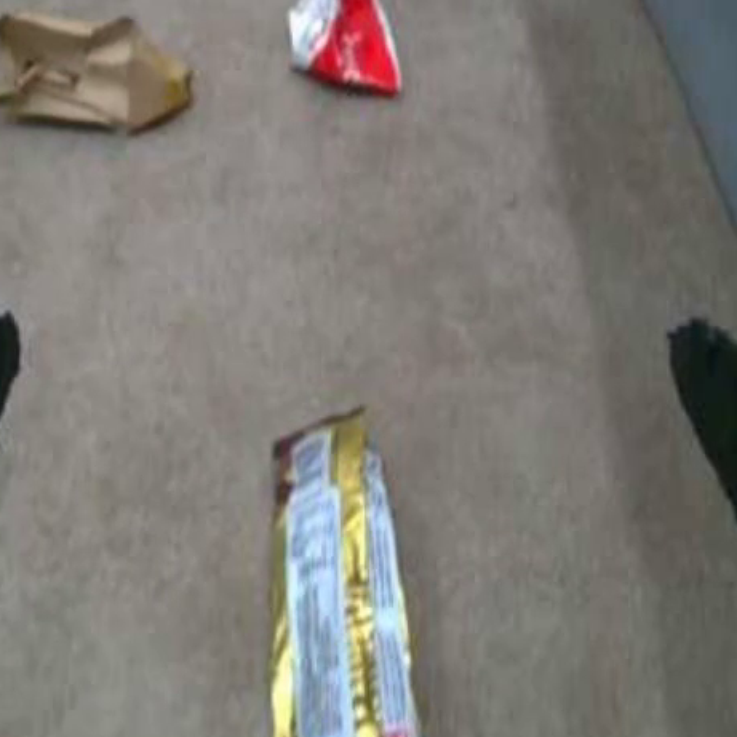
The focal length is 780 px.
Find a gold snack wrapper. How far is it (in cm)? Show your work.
Pixel: (347, 633)
Edges: (272, 645), (408, 626)
Size in the image = √((408 - 272)² + (645 - 626)²) = 137 px
Physical size ≈ 7.0 cm
Distance = focal length · physical size / size in the image = 780 · 7.0 / 137 = 39.9 cm
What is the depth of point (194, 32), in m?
0.816
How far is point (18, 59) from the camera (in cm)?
69.3
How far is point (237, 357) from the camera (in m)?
0.534
